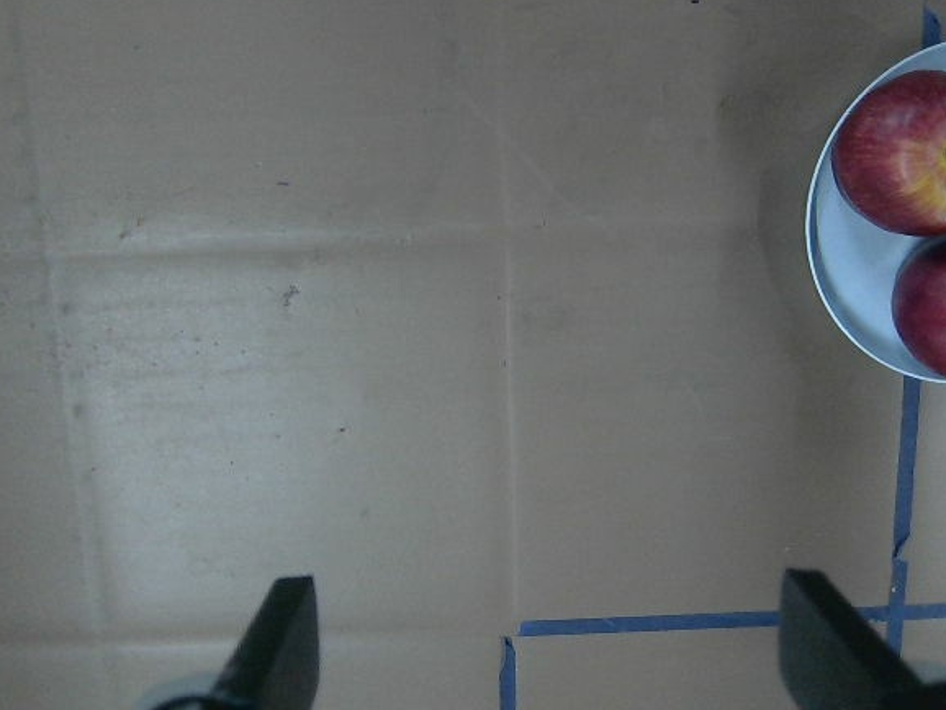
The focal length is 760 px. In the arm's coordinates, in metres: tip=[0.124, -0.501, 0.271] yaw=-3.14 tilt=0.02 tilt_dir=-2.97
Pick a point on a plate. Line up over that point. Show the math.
Plate: at (856, 259)
Going straight down, the gripper lands at: (503, 373)
Error right in the image: about 0.195 m
Error up in the image: about 0.062 m
Image right, in the arm's axes = (cos(yaw), sin(yaw)) = (cos(-3.14), sin(-3.14)) = (-1.000, -0.002)
Image up, in the arm's axes = (-sin(yaw), cos(yaw)) = (0.002, -1.000)
Move = error right * image right + error up * image up = 0.195 * (-1.000, -0.002) + 0.062 * (0.002, -1.000) = (-0.195, -0.062) m
New position = tip + move = (0.124, -0.501) + (-0.195, -0.062) = (-0.071, -0.563) m
Distance to move = sqrt((-0.195)^2 + (-0.062)^2) = 0.205 m
Lined up to begin with (within 0.02 m)? 0.205 >= 0.02, so no
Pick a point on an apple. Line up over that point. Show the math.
Apple: at (918, 157)
Going straight down, the gripper lands at: (503, 373)
Error right in the image: about 0.189 m
Error up in the image: about 0.109 m
Image right, in the arm's axes = (cos(yaw), sin(yaw)) = (cos(-3.14), sin(-3.14)) = (-1.000, -0.002)
Image up, in the arm's axes = (-sin(yaw), cos(yaw)) = (0.002, -1.000)
Move = error right * image right + error up * image up = 0.189 * (-1.000, -0.002) + 0.109 * (0.002, -1.000) = (-0.189, -0.109) m
New position = tip + move = (0.124, -0.501) + (-0.189, -0.109) = (-0.065, -0.610) m
Distance to move = sqrt((-0.189)^2 + (-0.109)^2) = 0.218 m
Lined up to begin with (within 0.02 m)? 0.218 >= 0.02, so no
